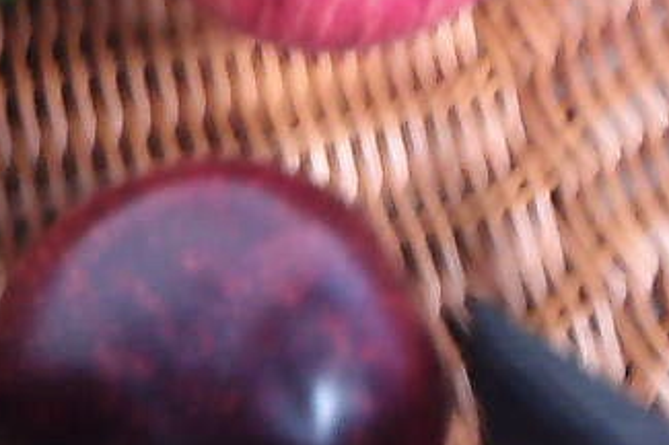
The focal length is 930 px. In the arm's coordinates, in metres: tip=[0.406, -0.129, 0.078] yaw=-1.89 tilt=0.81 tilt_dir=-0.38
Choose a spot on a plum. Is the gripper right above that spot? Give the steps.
Plum: at (217, 380)
Going straight down, the gripper lands at: (220, 330)
Error right in the image ≈ -0.001 m
Error up in the image ≈ -0.009 m
Image right, in the arm's axes = (cos(yaw), sin(yaw)) = (cos(-1.89), sin(-1.89)) = (-0.314, -0.949)
Image up, in the arm's axes = (-sin(yaw), cos(yaw)) = (0.949, -0.314)
Move = error right · image right + error up · image up = -0.001 · (-0.314, -0.949) + (-0.009) · (0.949, -0.314) = (-0.008, 0.004) m
Goal = tip + move = (0.406, -0.129) + (-0.008, 0.004) = (0.398, -0.125) m
Distance to move = √((-0.008)² + 0.004²) = 0.009 m
Lined up (within 0.02 m)? 0.009 < 0.02, so yes
